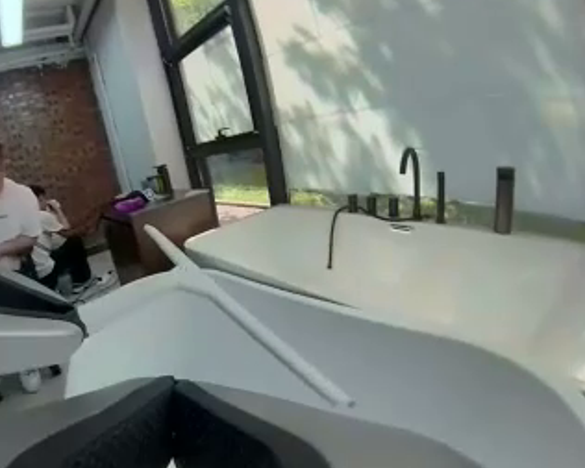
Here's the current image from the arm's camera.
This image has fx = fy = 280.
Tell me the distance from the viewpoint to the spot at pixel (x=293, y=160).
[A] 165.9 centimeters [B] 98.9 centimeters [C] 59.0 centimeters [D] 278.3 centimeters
[A] 165.9 centimeters
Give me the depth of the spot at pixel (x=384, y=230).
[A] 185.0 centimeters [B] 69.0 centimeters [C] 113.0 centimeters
[C] 113.0 centimeters
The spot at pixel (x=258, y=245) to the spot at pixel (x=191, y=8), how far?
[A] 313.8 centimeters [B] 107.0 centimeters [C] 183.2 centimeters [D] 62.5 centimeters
[C] 183.2 centimeters
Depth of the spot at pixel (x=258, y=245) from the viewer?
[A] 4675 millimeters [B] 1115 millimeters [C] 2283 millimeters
[B] 1115 millimeters
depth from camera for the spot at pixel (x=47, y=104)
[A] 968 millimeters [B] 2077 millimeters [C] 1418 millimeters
[B] 2077 millimeters
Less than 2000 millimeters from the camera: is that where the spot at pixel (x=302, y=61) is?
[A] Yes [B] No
[A] Yes
